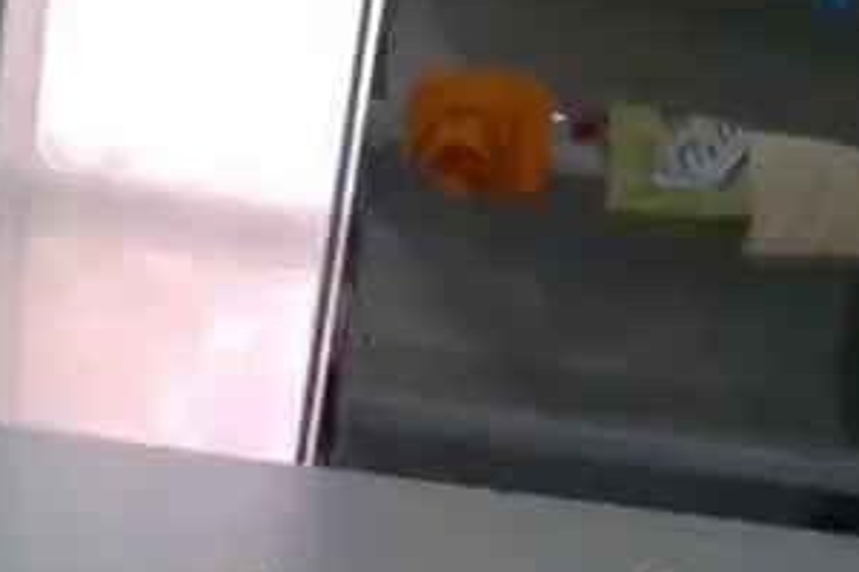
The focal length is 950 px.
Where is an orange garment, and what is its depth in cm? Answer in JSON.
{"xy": [473, 124], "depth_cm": 114.0}
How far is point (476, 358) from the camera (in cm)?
156.0
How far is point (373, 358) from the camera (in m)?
1.438
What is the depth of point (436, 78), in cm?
115.8
